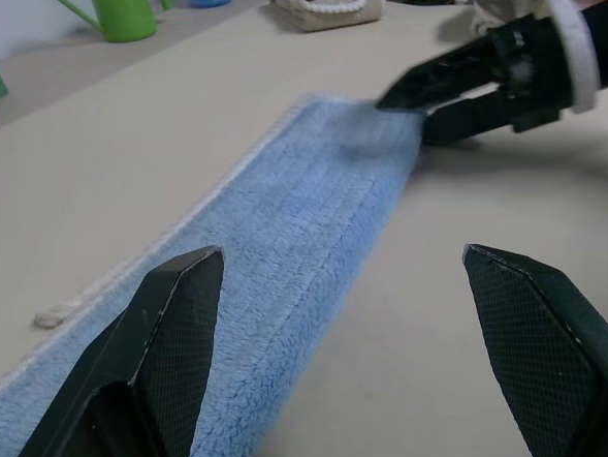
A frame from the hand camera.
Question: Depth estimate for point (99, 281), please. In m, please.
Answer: 0.212

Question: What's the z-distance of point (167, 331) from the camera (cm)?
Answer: 6.8

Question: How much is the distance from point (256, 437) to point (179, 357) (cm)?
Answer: 9.2

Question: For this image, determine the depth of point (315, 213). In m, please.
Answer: 0.231

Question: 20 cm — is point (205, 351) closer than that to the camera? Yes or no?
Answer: Yes

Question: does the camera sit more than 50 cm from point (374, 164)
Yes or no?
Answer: No

